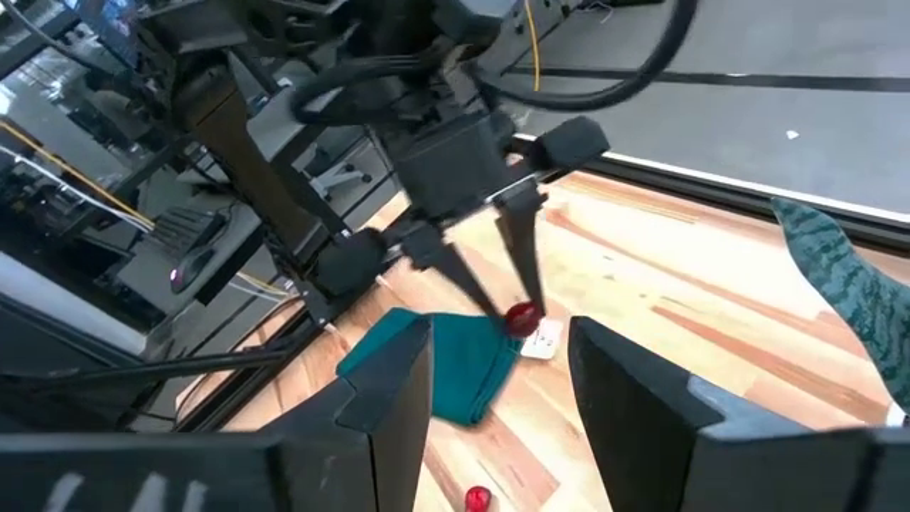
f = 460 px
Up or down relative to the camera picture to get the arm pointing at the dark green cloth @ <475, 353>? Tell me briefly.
Down, in the image.
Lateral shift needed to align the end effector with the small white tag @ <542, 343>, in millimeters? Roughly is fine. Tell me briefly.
Looks like 72 mm to the right.
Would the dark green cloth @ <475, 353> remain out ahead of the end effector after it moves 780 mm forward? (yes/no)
no
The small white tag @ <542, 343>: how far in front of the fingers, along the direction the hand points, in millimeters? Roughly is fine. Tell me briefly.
Roughly 334 mm.
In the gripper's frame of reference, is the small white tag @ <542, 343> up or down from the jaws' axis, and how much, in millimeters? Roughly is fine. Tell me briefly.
You'd move 205 mm down.
